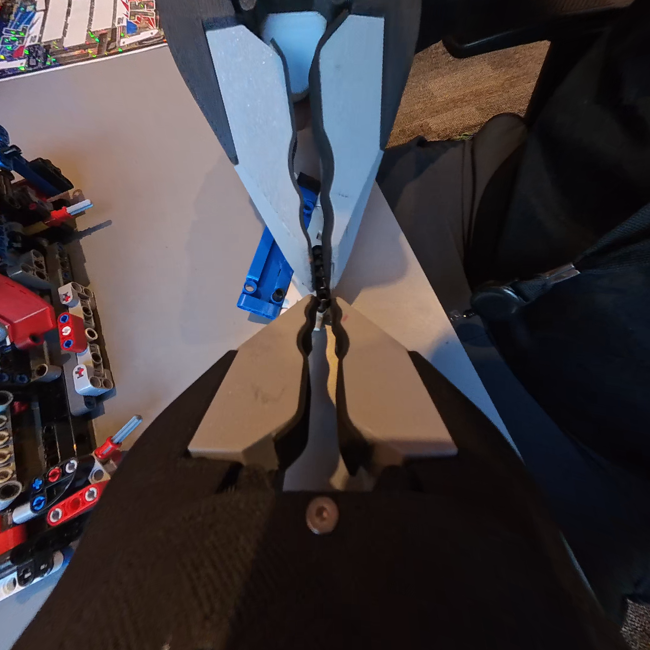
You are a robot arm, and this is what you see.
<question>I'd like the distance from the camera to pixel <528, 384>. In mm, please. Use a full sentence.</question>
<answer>Seen from the camera, pixel <528, 384> lies at a depth of 220mm.</answer>
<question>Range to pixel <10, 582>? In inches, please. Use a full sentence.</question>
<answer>Pixel <10, 582> is at a depth of 4.6in.</answer>
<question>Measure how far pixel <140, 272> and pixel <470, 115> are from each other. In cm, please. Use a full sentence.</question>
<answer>The distance separating pixel <140, 272> and pixel <470, 115> is roughly 139.5cm.</answer>
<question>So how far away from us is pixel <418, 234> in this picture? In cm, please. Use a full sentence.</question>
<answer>From where the picture was taken, pixel <418, 234> is about 27.2cm away.</answer>
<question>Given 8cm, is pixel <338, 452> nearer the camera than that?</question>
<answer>no</answer>
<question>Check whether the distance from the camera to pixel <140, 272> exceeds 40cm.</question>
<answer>no</answer>
